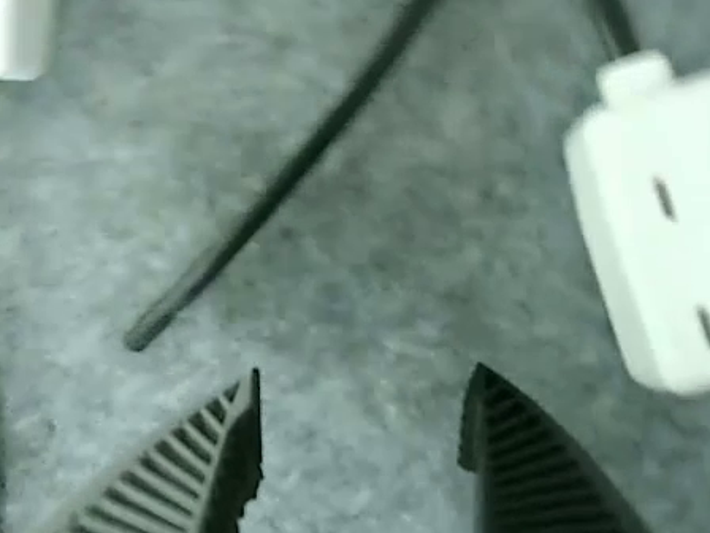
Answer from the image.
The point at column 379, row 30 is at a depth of 11.0 centimetres.
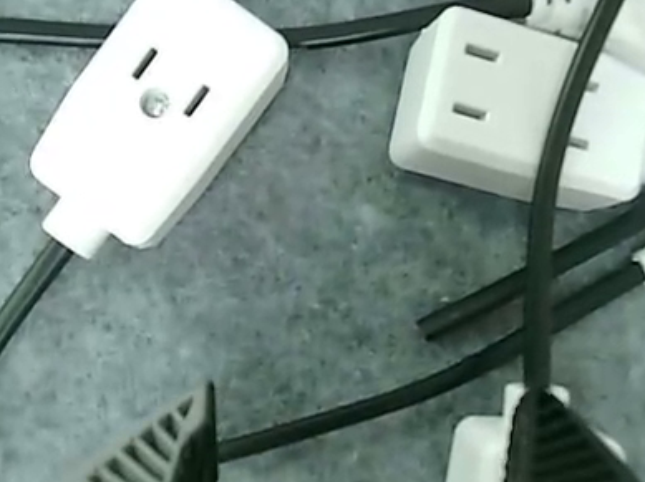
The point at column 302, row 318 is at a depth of 13.3 centimetres.
